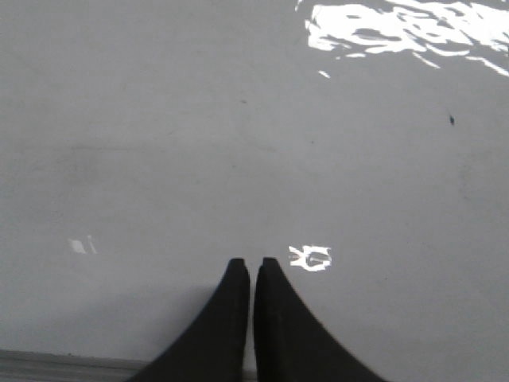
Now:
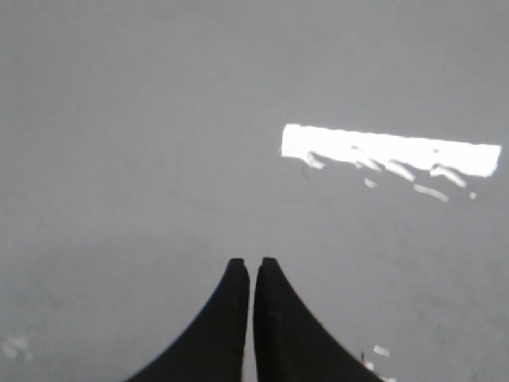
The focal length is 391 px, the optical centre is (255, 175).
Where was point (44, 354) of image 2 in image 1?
[51, 139]
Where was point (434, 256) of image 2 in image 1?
out of view
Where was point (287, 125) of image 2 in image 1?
out of view
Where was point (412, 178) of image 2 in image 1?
out of view
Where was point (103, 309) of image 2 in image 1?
[114, 85]
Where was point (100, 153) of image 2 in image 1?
out of view
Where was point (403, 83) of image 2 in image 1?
out of view
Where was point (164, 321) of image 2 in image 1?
[191, 97]
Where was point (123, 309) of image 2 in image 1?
[139, 85]
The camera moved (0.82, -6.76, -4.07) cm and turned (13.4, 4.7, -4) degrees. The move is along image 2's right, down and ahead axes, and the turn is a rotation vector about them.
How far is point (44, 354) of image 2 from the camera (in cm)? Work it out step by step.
Match in image 1: (51, 139)
Lens distortion: small
Without the rotation = (51, 139) rotated by (-13.4, -4.7, 4) degrees = (8, 215)
Shift in y = 215 - 354 = -139 px
Pixels from centre = 215 - 175 = 40 px
Depth = (focal length * move down - pixels from centre * move ahead) / shift = (391 * (-6.76) - 40 * (-4.07)) / (-139) = (-2643.16 - (-162.8)) / (-139) = -2480.36 / (-139) = 17.8 cm
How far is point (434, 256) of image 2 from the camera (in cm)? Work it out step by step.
Match in image 1: out of view, so can't triangulate
Depth by eye ~ 21.3 cm
